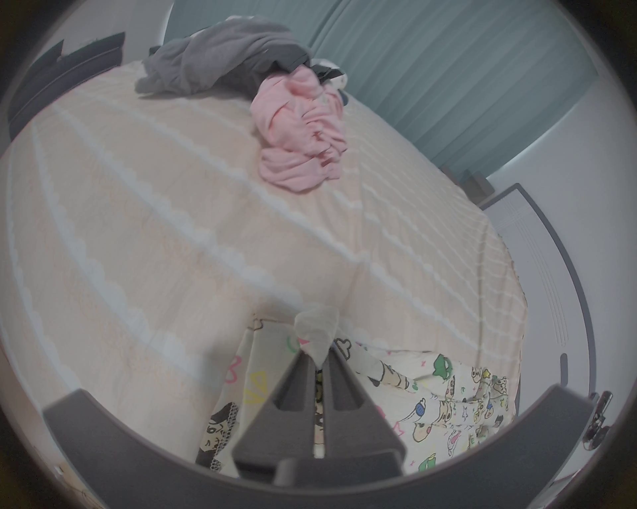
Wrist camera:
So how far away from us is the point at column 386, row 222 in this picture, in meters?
0.255
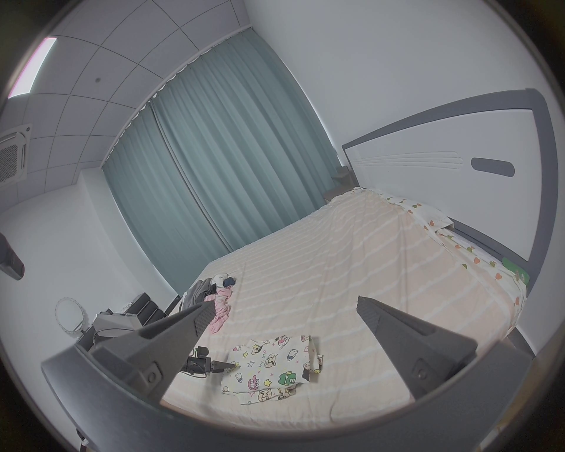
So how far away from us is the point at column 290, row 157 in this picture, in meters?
1.625
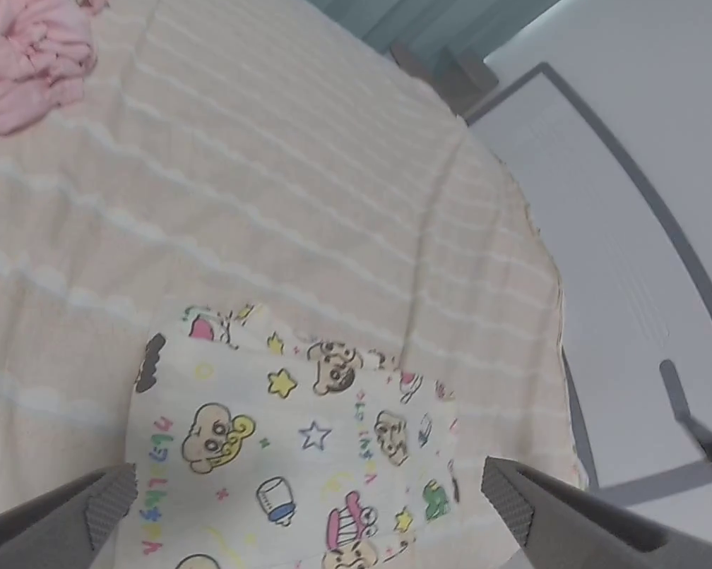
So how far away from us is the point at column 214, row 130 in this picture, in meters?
0.391
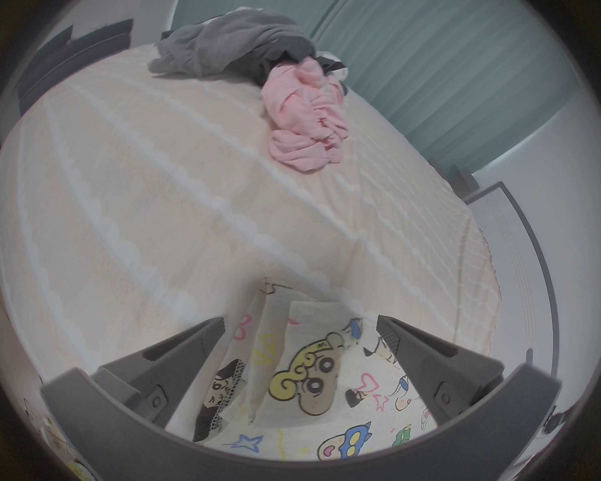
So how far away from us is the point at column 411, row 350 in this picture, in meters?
0.055
